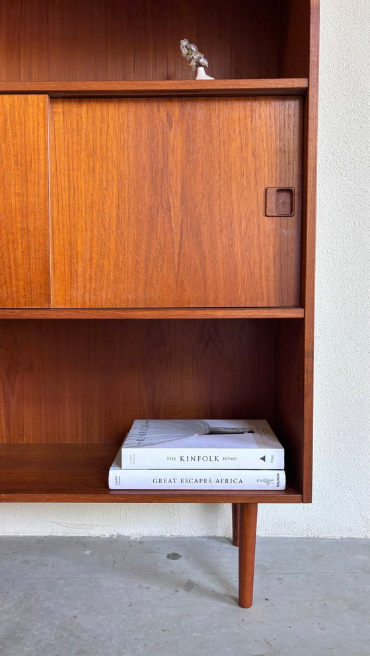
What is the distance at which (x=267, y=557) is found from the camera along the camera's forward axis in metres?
1.27

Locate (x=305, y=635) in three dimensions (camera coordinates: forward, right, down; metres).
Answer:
(0.99, 0.24, 0.60)

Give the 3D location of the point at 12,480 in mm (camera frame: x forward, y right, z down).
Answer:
(1049, -357, 316)

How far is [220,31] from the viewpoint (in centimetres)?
119

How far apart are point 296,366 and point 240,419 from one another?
31 centimetres

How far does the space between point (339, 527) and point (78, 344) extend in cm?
84

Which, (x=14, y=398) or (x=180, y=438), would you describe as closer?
(x=180, y=438)

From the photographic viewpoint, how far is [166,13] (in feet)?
3.92

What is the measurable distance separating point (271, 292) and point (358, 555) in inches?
29.8

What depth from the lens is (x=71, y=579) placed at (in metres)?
1.17

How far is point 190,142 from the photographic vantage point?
3.12 feet

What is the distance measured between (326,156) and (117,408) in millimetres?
830

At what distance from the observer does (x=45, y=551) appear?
130cm

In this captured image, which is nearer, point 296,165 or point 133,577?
point 296,165

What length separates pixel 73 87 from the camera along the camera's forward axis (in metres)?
0.92

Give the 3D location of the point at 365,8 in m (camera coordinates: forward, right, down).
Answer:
(1.25, 0.45, -0.79)

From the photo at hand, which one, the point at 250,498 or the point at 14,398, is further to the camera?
the point at 14,398

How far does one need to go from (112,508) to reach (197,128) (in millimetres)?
990

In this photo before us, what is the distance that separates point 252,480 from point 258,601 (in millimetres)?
311

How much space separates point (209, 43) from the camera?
120 centimetres

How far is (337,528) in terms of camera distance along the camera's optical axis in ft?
4.44
